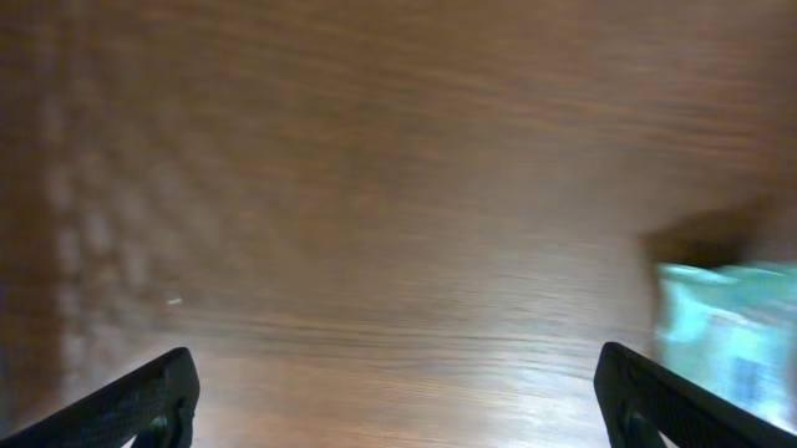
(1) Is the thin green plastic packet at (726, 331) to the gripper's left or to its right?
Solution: Right
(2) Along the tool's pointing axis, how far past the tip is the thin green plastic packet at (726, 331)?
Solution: ~12.4 centimetres
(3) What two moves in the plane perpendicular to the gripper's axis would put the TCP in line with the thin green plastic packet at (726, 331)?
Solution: Right 20.5 centimetres, down 9.7 centimetres
